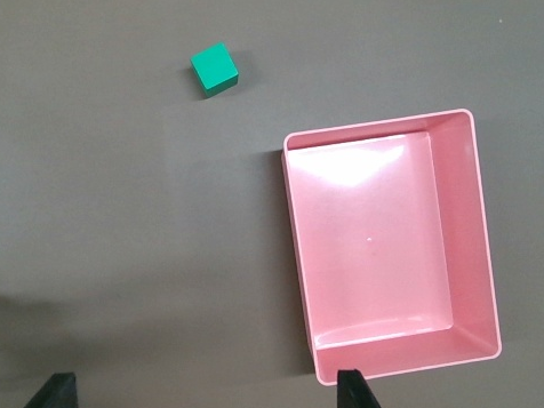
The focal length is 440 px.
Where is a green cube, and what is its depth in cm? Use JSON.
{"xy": [215, 69], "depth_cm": 59.1}
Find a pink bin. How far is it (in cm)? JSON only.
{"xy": [385, 197], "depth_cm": 64.9}
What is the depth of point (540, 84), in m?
0.646
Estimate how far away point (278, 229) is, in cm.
64.9
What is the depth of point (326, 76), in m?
0.640
